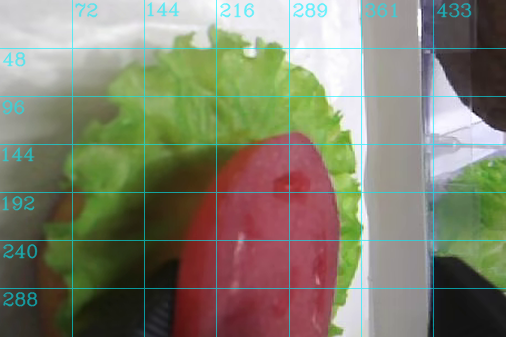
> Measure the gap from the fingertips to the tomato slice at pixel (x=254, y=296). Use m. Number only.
0.015
